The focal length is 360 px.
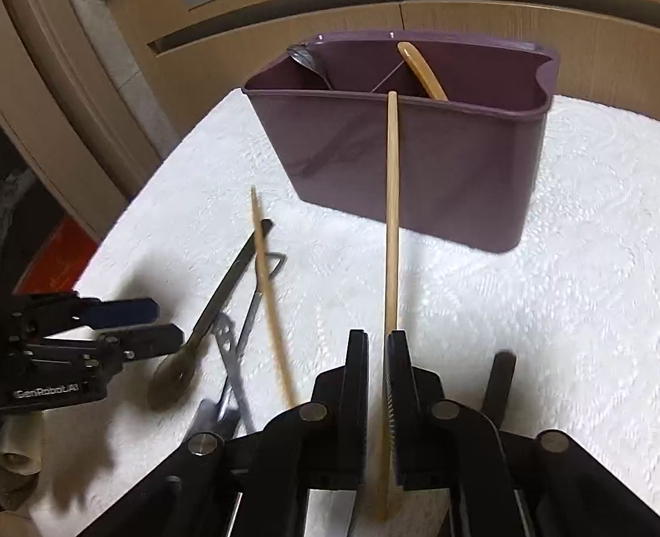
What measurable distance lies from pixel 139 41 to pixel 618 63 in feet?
2.295

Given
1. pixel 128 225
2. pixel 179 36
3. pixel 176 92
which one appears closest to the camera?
pixel 128 225

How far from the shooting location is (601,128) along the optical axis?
0.239 metres

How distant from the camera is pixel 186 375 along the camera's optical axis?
0.227m

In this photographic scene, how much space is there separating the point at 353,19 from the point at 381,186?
25.1 centimetres

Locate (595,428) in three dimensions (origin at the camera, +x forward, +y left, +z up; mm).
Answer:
(133, -132, -86)

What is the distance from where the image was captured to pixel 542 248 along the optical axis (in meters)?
0.200

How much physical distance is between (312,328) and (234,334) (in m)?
0.056

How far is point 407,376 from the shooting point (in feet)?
0.307

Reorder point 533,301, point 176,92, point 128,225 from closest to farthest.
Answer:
point 533,301 → point 128,225 → point 176,92

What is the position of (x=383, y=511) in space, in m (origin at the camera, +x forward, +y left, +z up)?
(0.148, -0.023, -0.122)

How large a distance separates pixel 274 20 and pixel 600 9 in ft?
1.241

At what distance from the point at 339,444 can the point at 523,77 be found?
0.210 m

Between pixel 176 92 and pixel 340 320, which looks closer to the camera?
pixel 340 320

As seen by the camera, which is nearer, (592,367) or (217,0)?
(592,367)

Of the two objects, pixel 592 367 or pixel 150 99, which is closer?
pixel 592 367

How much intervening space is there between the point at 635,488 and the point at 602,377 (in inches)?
2.73

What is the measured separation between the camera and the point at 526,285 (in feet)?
0.626

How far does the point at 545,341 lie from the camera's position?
0.169m

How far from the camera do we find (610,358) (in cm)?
14.9

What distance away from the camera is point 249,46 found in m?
0.415

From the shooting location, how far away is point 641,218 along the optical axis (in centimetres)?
18.3

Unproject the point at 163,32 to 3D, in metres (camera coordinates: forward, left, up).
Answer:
(0.440, 0.283, 0.367)
